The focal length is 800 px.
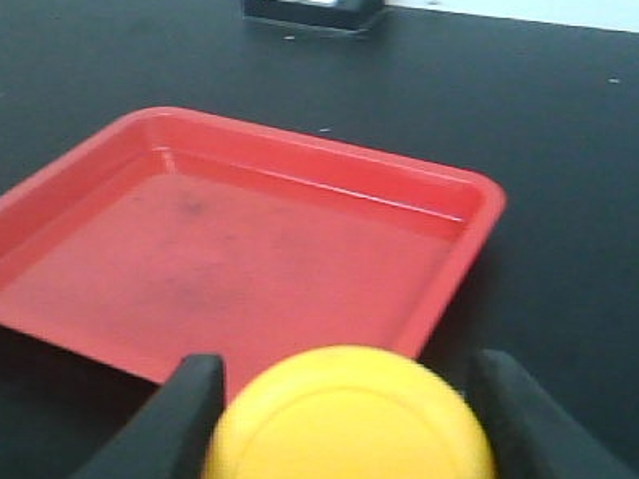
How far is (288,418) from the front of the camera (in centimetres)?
10.4

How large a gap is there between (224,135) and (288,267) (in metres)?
0.162

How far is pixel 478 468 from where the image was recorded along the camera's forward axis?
106 millimetres

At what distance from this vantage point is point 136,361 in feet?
1.464

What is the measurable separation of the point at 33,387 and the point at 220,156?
0.851ft

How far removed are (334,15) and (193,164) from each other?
31.6 centimetres

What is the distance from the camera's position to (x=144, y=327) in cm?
51.2

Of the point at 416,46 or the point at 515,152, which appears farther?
the point at 416,46

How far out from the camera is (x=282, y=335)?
500mm

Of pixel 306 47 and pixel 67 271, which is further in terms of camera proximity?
pixel 306 47

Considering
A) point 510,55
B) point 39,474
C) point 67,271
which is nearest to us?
point 39,474

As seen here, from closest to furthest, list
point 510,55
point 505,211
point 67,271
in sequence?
point 67,271 → point 505,211 → point 510,55

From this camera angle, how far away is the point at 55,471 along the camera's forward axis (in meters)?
0.431

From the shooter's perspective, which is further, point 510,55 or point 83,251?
point 510,55

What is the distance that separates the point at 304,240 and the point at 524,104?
0.284 metres

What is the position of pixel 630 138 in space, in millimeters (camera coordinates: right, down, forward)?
(266, -87, 677)

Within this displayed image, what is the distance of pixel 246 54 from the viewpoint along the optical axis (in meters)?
0.858

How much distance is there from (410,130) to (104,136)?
26.1 centimetres

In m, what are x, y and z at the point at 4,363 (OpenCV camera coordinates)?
(-0.191, 0.075, 0.497)

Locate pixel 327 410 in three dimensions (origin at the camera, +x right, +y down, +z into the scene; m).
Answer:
(0.001, 0.022, 0.104)

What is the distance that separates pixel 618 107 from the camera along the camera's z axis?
71.9 centimetres

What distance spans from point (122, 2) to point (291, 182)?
496 millimetres

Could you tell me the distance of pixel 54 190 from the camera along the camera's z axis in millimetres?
610
